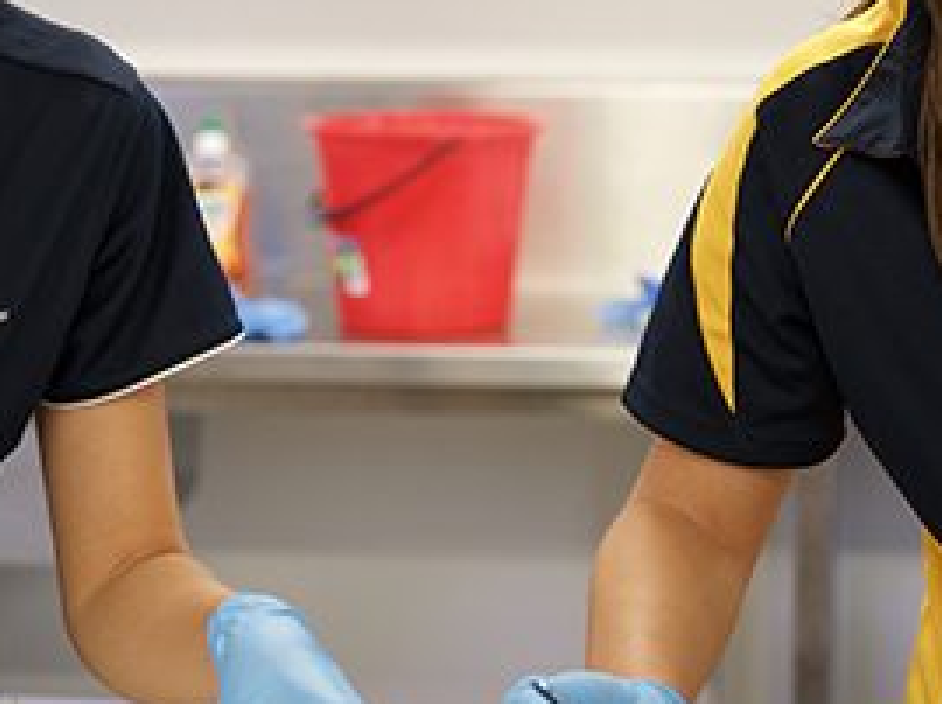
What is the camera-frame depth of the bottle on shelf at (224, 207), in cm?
328.3
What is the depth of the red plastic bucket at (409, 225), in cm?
299.0
